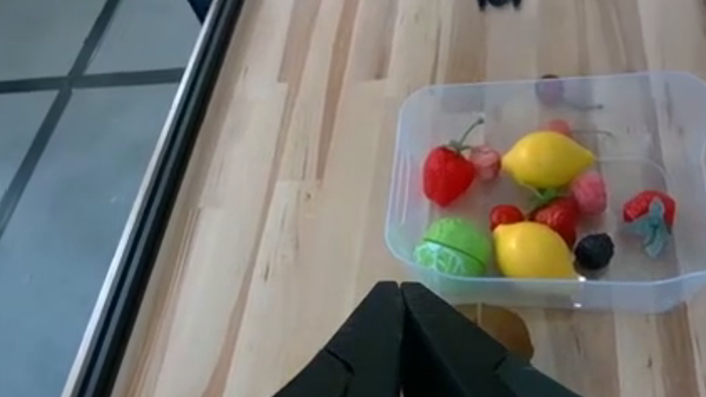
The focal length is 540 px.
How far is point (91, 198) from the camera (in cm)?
166.0
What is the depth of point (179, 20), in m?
2.003
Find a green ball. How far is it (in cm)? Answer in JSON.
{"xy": [455, 245], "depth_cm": 37.7}
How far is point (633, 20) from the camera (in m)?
0.472
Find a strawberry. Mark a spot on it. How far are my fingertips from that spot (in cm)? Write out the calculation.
Where the fingertips would meet: at (409, 311), depth: about 11.0 cm
Strawberry: at (450, 175), depth: about 42.1 cm
Forward = object depth - fingertip depth = 42.1 - 11.0 = 31.1 cm
Right of the fingertips: about 6.1 cm
Down from the fingertips: about -5.1 cm
Distance = sqrt(forward^2 + right^2 + down^2) = sqrt(31.1^2 + 6.1^2 + (-5.1)^2) = 32.1 cm
